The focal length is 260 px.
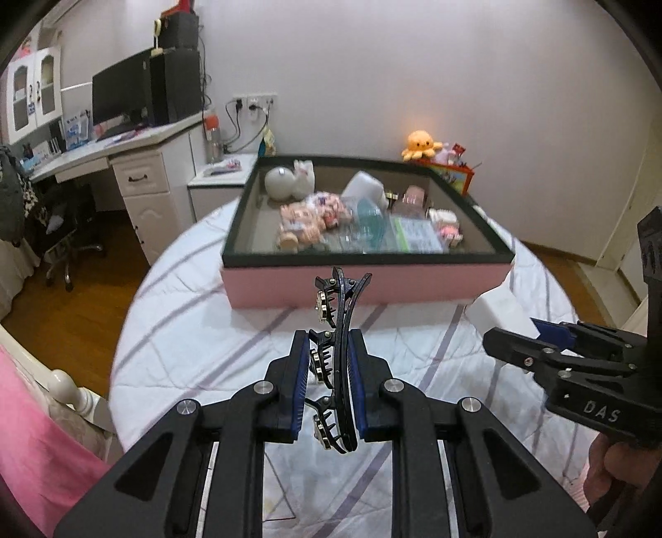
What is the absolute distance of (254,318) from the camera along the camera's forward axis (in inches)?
8.04

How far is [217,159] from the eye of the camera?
3.821 feet

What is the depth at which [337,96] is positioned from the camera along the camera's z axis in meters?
1.06

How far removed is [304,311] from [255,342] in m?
0.05

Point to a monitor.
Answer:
(119, 94)

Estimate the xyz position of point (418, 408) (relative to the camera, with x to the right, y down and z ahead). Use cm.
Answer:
(2.8, 4.0, 6.4)

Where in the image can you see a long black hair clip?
[337,331]

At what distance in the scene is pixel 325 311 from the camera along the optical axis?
13.3 centimetres

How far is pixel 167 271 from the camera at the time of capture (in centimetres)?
23.2

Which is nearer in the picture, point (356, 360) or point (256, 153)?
point (356, 360)

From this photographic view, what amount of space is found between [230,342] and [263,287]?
0.05 m

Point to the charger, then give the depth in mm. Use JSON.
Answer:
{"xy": [497, 308], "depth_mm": 137}

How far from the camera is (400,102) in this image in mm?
1064

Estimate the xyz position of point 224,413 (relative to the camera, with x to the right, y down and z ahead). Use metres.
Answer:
(-0.032, 0.045, 0.068)

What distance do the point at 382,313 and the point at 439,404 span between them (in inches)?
5.94

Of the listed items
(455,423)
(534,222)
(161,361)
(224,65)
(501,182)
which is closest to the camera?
(455,423)

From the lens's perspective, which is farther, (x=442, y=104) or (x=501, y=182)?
(x=501, y=182)

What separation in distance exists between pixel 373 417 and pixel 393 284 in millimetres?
154

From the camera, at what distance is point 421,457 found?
0.150 ft

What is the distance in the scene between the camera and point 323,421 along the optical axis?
9.5cm
